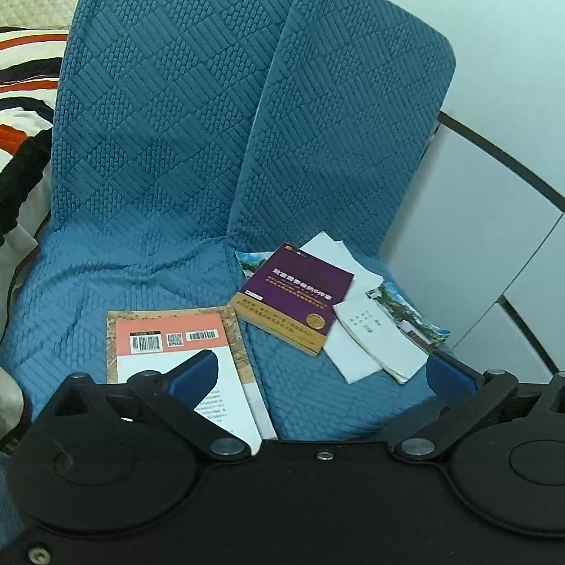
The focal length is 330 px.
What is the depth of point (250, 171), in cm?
51.3
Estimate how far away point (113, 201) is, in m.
0.487
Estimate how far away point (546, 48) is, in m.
0.411
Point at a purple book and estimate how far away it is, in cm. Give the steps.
Location: (290, 297)
Endpoints: (251, 276), (335, 316)
Size in pixels = √((335 − 251)² + (316 − 276)²) = 93 px
Physical size ≈ 15.6 cm
Depth = focal length × physical size / size in pixels = 330 × 15.6 / 93 = 55.4 cm
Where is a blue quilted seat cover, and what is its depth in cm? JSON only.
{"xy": [213, 128], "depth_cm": 48.1}
